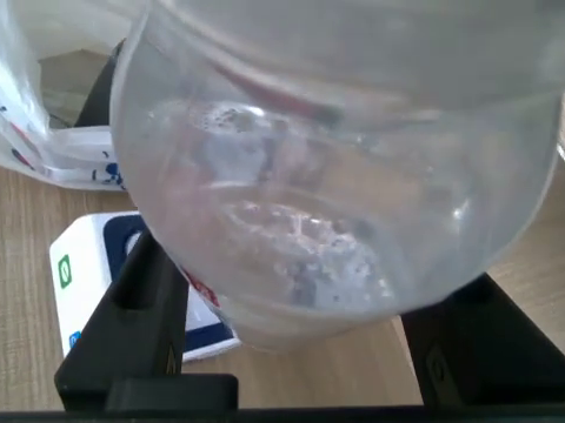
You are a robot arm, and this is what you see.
depth from camera for the spot at [59, 289]
(1) 226 mm
(2) 429 mm
(3) 120 mm
(1) 226 mm
Find which of the spot at [78, 181] and the spot at [33, 382] lies farther from the camera.
(1) the spot at [33, 382]
(2) the spot at [78, 181]
(2) the spot at [78, 181]
Depth difference? the spot at [372, 377] vs. the spot at [24, 242].
(1) 322 mm
(2) 92 mm
(3) 172 mm
(3) 172 mm
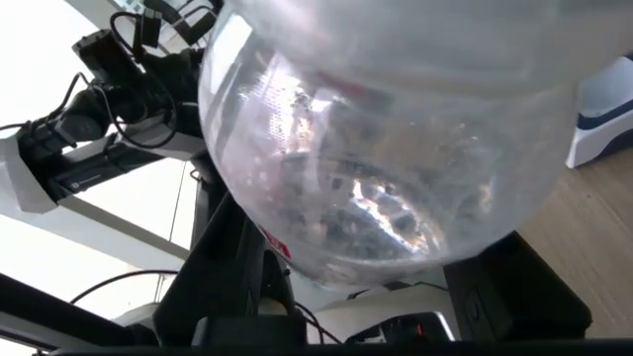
depth from camera for the spot at [132, 138]
(1) 448 mm
(2) 234 mm
(3) 858 mm
(4) 1640 mm
(1) 448 mm
Find which of the spot at [576, 165] and the spot at [152, 66] lies farther from the camera.
(1) the spot at [576, 165]
(2) the spot at [152, 66]
(2) the spot at [152, 66]
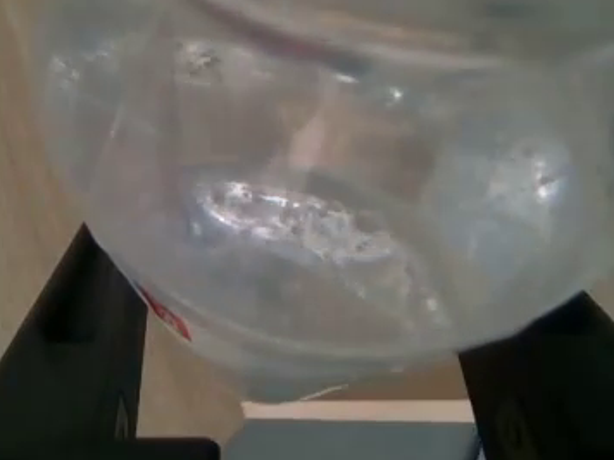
depth from camera for the spot at [421, 407]
(1) 270 mm
(2) 398 mm
(3) 588 mm
(4) 868 mm
(2) 398 mm
Find which of the spot at [11, 188] and the spot at [240, 419] lies farther from the camera.
(1) the spot at [11, 188]
(2) the spot at [240, 419]
(2) the spot at [240, 419]
